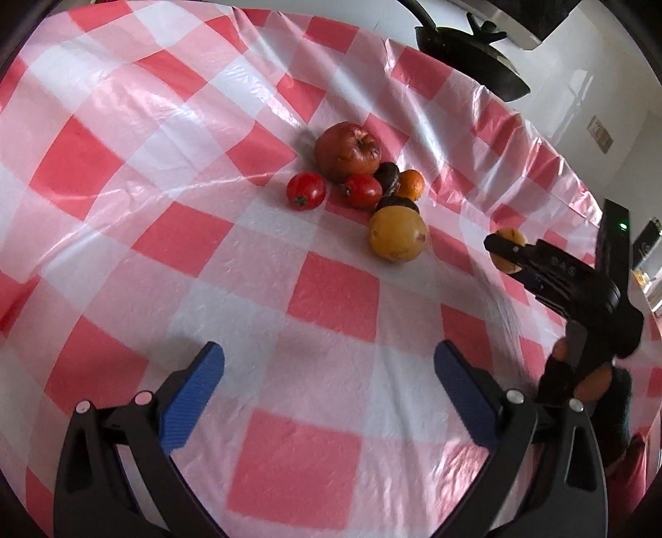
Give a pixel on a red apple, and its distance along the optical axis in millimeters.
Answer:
(348, 151), 213 millimeters

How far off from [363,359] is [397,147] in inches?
9.77

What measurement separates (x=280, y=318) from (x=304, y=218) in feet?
0.305

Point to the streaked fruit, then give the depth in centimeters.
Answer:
(511, 238), 19.8 centimeters

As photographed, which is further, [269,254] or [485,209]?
[485,209]

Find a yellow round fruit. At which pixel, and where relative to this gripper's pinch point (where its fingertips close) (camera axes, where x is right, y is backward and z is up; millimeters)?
(397, 234), offset (49, -46, 62)

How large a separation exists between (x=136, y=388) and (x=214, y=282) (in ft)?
0.253

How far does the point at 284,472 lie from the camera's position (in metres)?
0.088

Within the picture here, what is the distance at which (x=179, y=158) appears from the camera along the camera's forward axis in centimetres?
14.8

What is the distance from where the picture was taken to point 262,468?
8.6 cm

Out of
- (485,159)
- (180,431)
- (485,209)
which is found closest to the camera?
(180,431)

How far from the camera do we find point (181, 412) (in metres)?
0.064

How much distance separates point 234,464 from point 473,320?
0.205 meters

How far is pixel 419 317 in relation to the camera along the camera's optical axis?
0.576 feet

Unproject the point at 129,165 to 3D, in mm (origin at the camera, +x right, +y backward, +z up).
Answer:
(-134, -120, 72)

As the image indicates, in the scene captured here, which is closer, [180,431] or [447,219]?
[180,431]

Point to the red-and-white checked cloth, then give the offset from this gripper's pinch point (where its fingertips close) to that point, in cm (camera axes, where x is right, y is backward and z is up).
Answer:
(166,232), offset (-11.2, -1.7, 6.2)

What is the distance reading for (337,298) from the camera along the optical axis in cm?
16.2

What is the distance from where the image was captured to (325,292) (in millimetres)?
162

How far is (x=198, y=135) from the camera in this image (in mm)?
146

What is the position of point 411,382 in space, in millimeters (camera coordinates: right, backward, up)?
(49, -139, -67)
